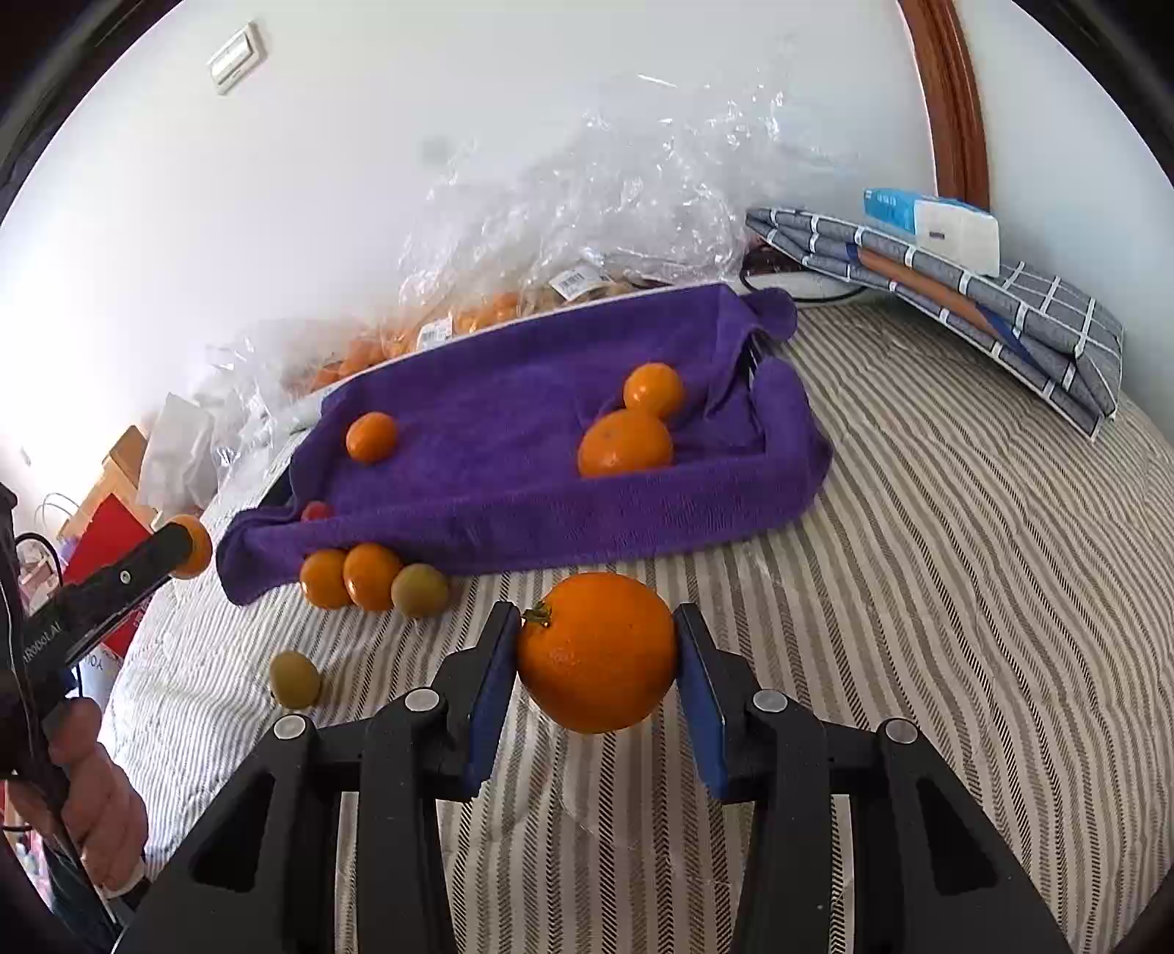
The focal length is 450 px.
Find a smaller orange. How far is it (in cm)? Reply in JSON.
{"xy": [654, 389], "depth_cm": 22.2}
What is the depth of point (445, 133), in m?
0.354
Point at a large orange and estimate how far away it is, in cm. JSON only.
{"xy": [596, 643], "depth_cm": 9.7}
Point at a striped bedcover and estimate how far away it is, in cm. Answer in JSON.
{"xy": [963, 584], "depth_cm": 12.6}
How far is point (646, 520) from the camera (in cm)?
16.9
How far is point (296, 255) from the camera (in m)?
0.439
